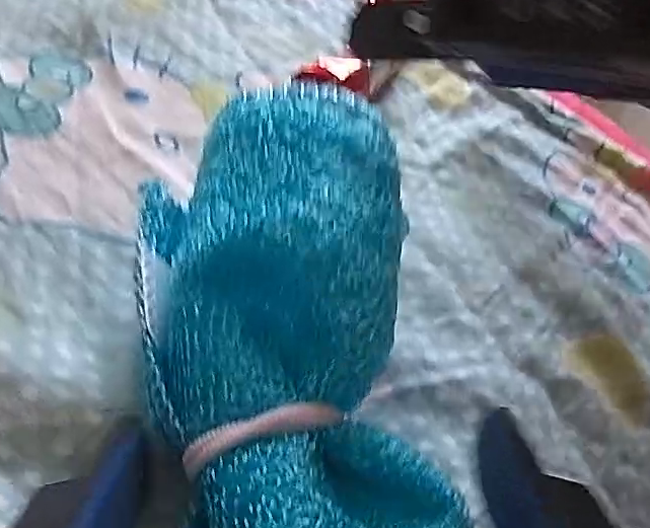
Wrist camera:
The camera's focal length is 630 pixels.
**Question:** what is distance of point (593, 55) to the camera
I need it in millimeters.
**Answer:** About 110 millimeters

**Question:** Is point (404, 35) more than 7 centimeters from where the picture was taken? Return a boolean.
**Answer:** True

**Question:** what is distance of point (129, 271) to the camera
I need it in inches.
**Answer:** About 6.1 inches

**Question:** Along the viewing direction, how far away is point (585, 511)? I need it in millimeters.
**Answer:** About 88 millimeters

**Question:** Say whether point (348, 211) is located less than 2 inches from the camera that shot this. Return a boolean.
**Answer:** False

